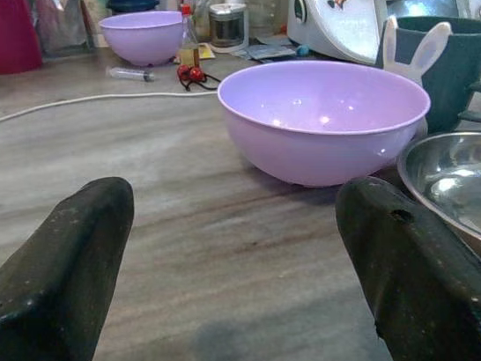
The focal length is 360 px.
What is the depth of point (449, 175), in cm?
23.0
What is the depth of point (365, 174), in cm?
21.7
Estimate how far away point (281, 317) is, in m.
0.16
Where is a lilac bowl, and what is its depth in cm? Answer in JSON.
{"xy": [314, 123], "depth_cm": 29.2}
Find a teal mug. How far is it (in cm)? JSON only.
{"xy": [452, 80], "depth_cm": 25.7}
